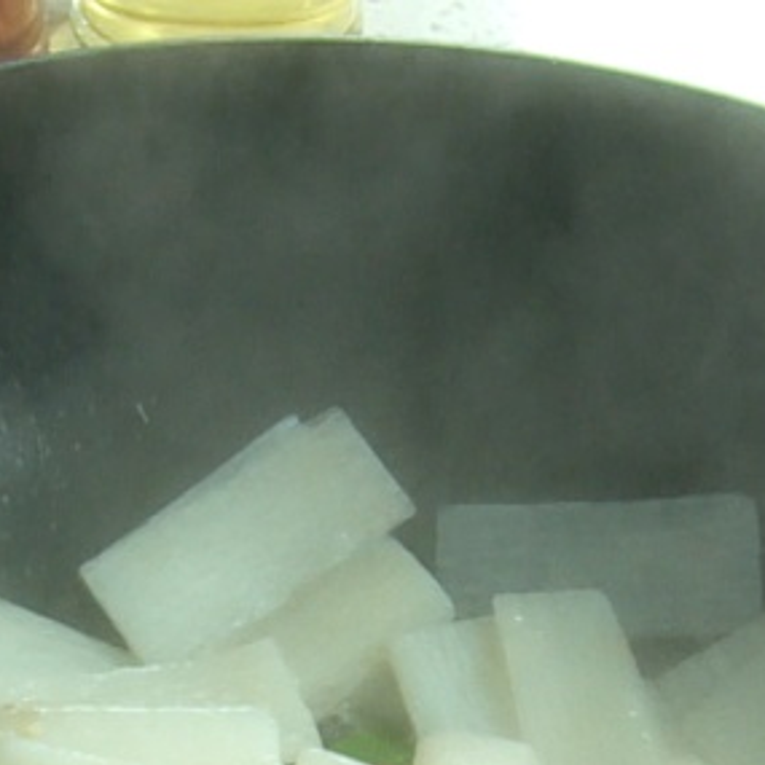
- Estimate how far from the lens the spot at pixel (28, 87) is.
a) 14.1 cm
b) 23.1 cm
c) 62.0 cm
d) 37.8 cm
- c
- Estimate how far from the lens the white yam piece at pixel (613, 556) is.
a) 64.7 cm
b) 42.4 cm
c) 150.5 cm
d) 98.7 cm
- a
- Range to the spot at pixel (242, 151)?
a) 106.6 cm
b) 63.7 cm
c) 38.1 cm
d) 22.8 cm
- b
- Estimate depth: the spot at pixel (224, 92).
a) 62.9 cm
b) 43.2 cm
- a
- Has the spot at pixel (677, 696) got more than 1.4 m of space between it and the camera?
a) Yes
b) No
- b
